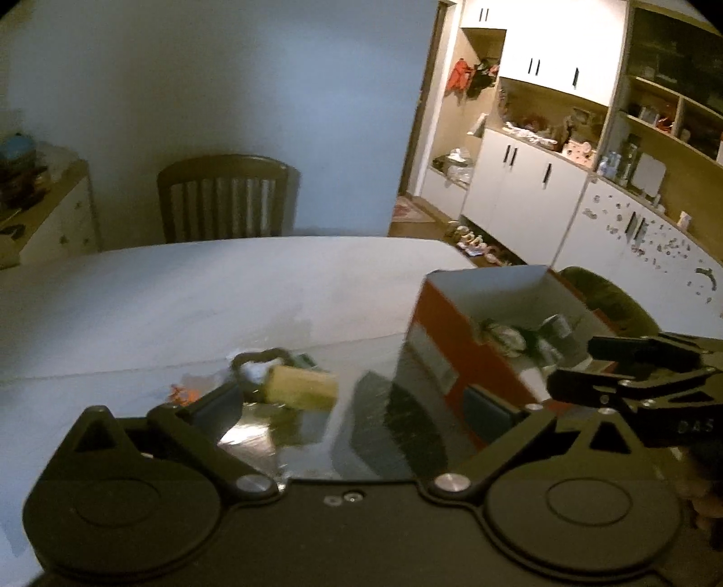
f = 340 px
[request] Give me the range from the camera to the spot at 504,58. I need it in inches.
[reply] 70.2
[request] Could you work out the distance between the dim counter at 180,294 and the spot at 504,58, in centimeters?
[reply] 262.9
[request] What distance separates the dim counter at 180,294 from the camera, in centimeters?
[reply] 44.2
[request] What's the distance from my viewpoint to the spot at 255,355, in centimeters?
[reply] 32.3
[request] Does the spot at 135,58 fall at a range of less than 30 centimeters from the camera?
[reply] No
